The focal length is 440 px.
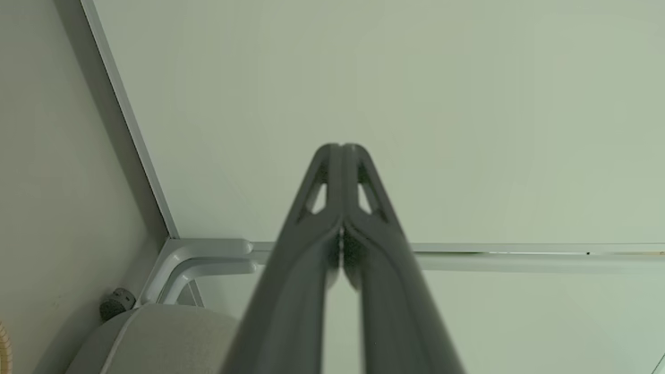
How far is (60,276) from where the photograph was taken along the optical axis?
0.717 meters

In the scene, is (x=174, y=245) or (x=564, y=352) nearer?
(x=174, y=245)

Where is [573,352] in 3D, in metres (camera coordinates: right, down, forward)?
(0.569, 0.388, 1.076)

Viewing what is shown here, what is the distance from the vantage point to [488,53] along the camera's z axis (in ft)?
2.076

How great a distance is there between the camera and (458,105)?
2.293 feet

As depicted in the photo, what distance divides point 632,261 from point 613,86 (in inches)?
16.22

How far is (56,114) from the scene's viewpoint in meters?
0.678

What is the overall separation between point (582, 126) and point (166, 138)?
2.336ft

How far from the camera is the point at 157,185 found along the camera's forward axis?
87.0 centimetres

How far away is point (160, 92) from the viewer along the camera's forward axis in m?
0.726

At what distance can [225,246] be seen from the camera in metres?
0.962

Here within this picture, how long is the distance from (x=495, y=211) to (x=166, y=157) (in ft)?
2.073

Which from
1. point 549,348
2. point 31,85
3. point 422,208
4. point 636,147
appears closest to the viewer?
point 31,85

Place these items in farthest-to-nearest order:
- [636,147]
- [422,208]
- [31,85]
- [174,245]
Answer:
[174,245] → [422,208] → [636,147] → [31,85]

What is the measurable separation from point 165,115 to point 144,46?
0.132 meters

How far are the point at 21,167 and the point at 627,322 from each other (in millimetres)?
1200

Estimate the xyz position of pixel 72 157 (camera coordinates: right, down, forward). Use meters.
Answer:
(-0.433, -0.048, 0.723)

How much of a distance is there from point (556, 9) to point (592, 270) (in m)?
0.556

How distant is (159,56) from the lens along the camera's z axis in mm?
682

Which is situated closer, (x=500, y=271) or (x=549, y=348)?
(x=500, y=271)

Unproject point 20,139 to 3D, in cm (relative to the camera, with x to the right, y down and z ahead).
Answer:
(-44.6, -6.7, 61.0)

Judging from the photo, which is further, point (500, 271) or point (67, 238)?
point (500, 271)

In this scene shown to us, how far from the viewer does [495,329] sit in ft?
3.428
